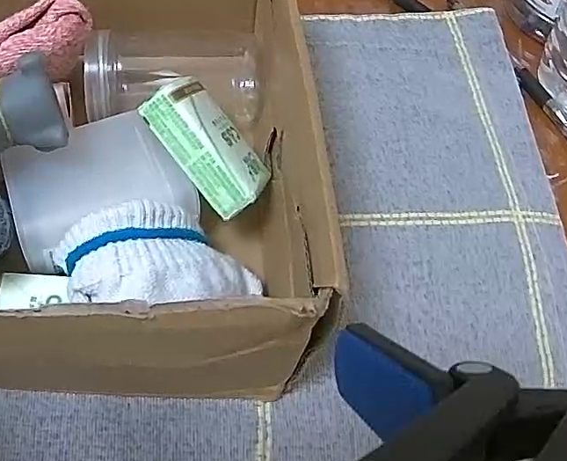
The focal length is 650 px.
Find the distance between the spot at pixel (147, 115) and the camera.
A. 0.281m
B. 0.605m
A. 0.281m
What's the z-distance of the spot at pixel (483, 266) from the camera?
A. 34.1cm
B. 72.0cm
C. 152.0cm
A. 34.1cm
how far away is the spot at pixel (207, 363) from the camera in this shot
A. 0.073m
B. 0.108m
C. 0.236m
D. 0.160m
C. 0.236m
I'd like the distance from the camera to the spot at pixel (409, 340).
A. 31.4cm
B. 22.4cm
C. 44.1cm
A. 31.4cm
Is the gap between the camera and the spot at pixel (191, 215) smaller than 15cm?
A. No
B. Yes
A. No
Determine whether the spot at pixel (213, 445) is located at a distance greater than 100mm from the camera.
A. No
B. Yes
B. Yes
